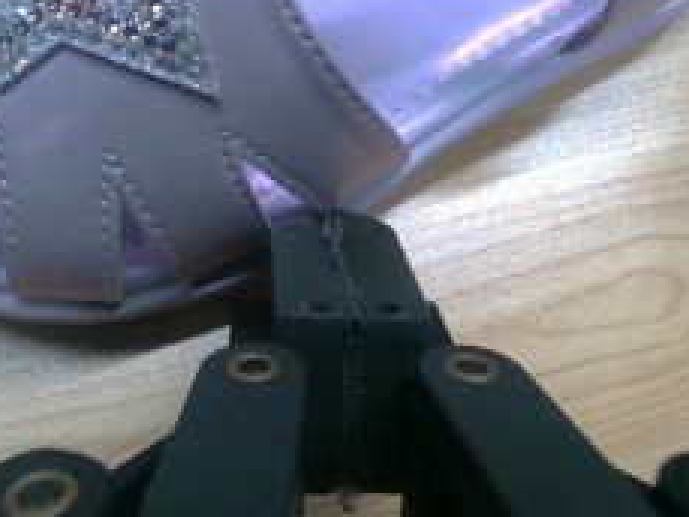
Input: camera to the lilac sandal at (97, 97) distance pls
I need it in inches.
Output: 3.4in
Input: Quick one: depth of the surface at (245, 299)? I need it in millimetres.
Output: 97mm
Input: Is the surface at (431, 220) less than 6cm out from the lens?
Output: no
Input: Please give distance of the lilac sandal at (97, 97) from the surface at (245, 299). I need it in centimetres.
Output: 3.5cm
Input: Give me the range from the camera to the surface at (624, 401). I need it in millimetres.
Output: 119mm
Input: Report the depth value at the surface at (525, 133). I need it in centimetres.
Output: 13.2cm
